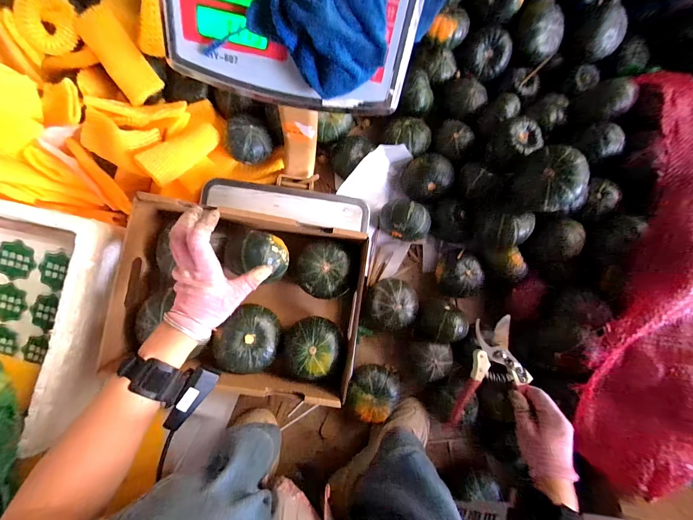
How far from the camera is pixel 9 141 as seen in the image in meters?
0.441

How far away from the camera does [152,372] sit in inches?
12.39

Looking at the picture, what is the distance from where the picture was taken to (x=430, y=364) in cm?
57.0

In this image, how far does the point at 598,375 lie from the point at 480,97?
1.733 ft

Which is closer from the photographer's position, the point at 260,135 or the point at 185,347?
the point at 185,347

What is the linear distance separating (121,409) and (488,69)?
767 millimetres

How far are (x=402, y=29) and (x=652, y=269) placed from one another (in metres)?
0.536

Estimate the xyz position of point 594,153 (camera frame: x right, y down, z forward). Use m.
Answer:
(0.427, -0.182, 0.517)

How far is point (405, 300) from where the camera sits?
22.24 inches

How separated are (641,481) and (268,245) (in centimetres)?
61.7

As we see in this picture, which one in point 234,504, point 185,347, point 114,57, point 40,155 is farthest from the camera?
point 114,57

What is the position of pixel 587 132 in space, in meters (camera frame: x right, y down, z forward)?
(0.419, -0.222, 0.522)

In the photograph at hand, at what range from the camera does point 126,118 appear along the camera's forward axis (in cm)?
50.1

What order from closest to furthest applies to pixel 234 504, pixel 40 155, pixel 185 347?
pixel 234 504
pixel 185 347
pixel 40 155

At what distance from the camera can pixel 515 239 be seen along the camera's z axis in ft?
1.710

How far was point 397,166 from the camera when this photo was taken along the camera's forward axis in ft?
1.966

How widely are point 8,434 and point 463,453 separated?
0.712m

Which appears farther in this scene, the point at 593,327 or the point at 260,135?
the point at 260,135

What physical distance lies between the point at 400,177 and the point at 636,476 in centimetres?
58.9

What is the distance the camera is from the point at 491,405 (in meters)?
0.566

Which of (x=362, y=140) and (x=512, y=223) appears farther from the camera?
(x=362, y=140)

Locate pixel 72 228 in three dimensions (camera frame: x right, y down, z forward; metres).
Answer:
(-0.387, -0.045, 0.424)

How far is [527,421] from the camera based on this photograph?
42.2 cm
